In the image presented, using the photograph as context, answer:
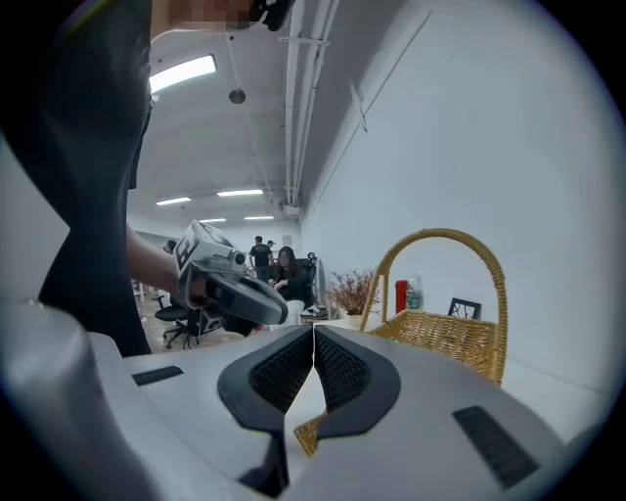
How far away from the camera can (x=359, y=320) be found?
1.749 feet

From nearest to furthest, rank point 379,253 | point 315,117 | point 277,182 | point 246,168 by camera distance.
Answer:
point 379,253, point 315,117, point 246,168, point 277,182

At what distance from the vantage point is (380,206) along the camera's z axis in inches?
34.41

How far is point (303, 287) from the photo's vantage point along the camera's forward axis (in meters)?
1.838

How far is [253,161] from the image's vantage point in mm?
3051

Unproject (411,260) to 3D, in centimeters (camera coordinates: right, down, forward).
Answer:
(47.1, 4.8, 63.5)

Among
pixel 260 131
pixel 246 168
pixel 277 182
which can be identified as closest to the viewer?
pixel 260 131

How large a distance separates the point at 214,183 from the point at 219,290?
4695 millimetres

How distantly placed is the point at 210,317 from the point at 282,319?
0.113m

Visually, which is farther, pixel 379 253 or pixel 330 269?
pixel 330 269

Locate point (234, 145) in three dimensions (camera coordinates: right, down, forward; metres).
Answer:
(-1.693, -2.254, 2.523)

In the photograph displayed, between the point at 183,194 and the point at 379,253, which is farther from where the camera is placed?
the point at 183,194

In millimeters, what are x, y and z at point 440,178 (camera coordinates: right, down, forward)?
(497, -284, 437)

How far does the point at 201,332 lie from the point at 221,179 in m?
4.498

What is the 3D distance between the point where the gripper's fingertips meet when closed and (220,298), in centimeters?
10.9

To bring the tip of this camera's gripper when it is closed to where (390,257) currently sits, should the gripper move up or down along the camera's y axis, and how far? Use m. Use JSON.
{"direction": "up", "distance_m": 0.045}

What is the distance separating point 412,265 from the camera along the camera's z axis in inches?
24.77

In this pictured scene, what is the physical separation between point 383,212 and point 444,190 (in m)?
0.424

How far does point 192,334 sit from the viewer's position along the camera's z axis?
0.504 ft

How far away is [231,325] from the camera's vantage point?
18.6cm

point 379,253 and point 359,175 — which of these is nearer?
point 379,253

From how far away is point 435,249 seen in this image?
0.497 m

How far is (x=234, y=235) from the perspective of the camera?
17.382ft

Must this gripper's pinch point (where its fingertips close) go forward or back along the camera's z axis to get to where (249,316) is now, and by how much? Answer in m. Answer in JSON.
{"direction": "forward", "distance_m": 0.036}

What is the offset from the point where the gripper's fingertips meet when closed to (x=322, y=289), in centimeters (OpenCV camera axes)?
(16.4, 64.7, 253.2)

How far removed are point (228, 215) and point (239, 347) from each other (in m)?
6.204

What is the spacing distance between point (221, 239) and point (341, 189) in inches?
60.80
